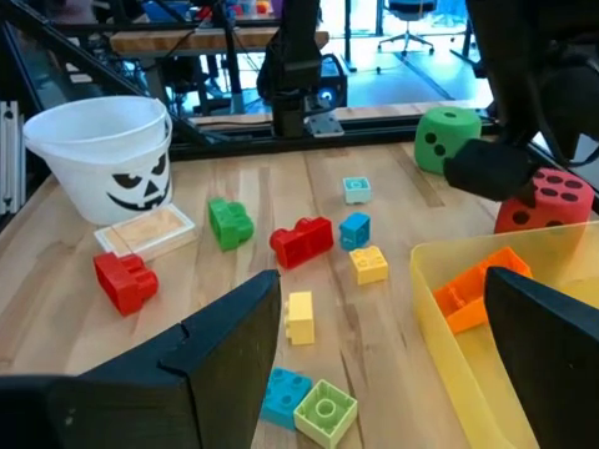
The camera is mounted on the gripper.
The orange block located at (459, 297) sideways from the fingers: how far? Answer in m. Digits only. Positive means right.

0.081

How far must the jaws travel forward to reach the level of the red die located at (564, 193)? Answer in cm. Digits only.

29.5

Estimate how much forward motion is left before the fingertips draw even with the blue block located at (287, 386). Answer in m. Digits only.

0.138

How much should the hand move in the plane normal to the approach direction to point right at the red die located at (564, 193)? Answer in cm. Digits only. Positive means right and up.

(19.9, -6.0)

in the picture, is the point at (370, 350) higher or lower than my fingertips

Lower

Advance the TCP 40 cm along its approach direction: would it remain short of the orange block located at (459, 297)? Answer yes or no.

No

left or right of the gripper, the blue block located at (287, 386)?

left

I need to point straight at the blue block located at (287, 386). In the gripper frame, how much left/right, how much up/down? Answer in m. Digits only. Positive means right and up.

(-0.059, -0.159)

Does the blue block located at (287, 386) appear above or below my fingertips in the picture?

Below

